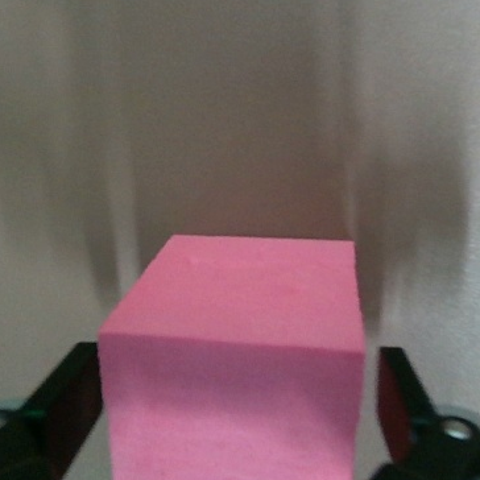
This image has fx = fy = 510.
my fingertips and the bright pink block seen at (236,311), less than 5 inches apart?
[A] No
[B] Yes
[B]
